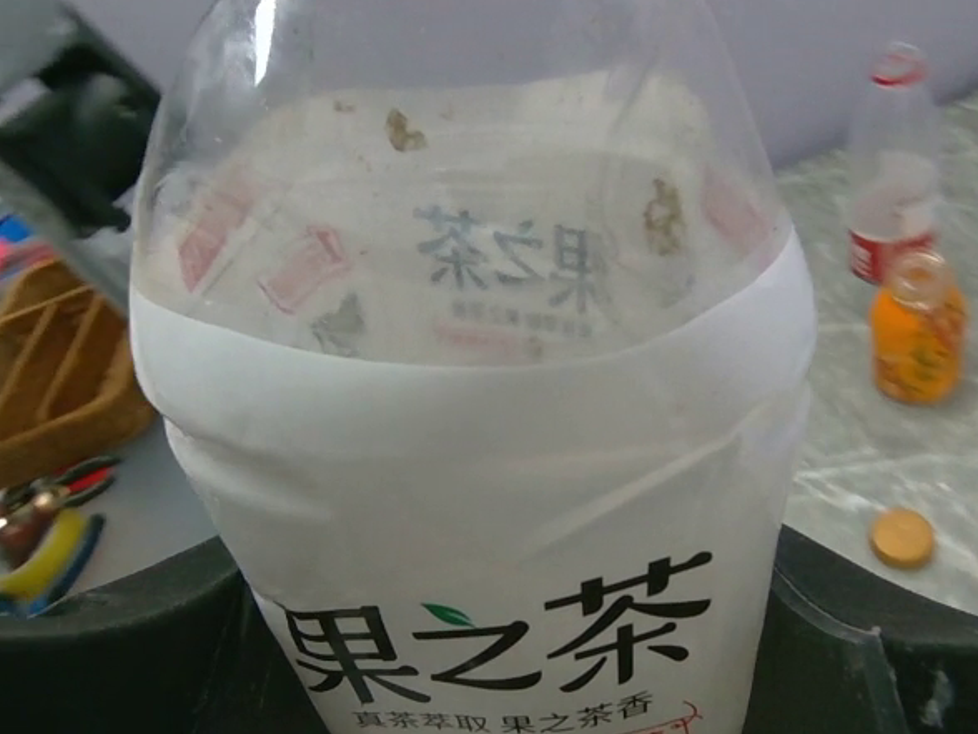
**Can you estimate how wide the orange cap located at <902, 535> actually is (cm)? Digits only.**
4.1

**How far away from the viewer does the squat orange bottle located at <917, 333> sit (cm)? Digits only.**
49.8

